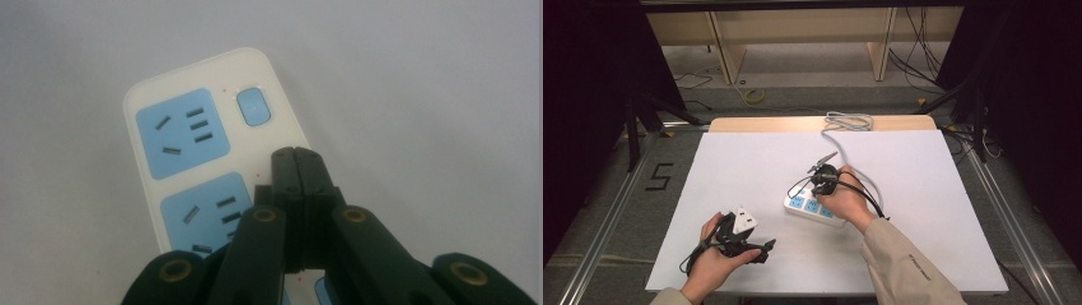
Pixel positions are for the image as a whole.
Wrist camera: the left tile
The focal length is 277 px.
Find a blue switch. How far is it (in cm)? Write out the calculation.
Pixel: (253, 107)
Opposite edges: (242, 111), (266, 102)
Size in the image = sqrt((266 - 242)^2 + (111 - 102)^2) = 26 px
Actual size: about 1.1 cm
Depth = focal length * actual size / size in the image = 277 * 1.1 / 26 = 11.7 cm
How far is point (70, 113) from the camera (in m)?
0.153
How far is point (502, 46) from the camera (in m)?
0.166
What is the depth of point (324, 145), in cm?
14.8
